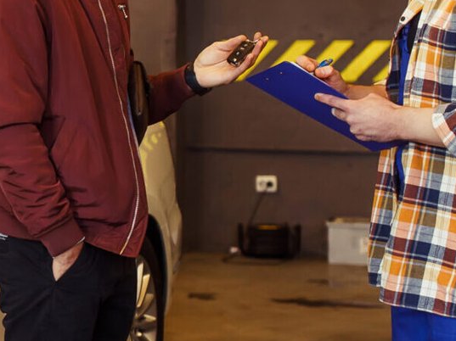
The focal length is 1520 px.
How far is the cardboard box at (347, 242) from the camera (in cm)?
850.8
